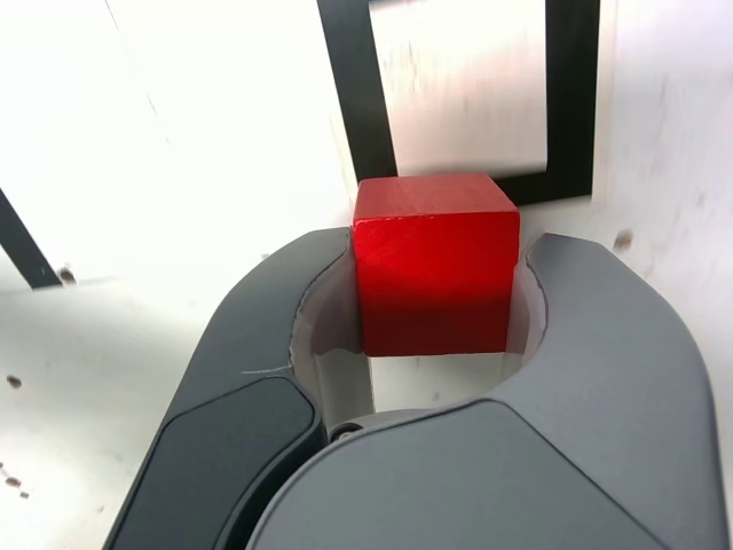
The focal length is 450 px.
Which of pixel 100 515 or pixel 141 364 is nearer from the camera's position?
pixel 141 364

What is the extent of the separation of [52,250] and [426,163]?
19.4 centimetres

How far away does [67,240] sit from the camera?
0.224 metres

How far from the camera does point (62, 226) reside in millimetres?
220

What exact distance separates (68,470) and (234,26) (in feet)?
1.091

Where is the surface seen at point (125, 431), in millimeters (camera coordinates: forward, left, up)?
(297, 159, -104)

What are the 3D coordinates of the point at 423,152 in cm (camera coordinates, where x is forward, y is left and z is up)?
(18.5, -2.5, 5.1)

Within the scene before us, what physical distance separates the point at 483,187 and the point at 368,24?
84 millimetres

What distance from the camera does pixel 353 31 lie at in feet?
0.541

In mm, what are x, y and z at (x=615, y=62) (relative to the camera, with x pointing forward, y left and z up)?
(162, -92, 78)

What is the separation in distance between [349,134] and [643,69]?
0.112 meters

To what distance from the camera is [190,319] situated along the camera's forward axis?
0.242 meters

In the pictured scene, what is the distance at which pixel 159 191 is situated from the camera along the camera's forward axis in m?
0.205

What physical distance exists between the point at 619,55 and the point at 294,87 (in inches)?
4.78

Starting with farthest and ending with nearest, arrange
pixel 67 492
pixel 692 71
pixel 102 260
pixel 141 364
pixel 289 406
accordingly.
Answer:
pixel 67 492 > pixel 141 364 > pixel 102 260 > pixel 692 71 > pixel 289 406

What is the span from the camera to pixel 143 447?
0.997ft

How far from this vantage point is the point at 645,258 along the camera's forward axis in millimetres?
200

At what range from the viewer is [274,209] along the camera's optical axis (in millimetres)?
205

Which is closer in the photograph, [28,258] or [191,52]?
[191,52]

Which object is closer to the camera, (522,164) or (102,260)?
(522,164)

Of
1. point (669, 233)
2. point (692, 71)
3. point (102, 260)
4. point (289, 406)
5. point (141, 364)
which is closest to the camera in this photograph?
point (289, 406)

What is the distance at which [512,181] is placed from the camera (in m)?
0.188

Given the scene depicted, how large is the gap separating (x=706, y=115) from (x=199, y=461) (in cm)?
20.5
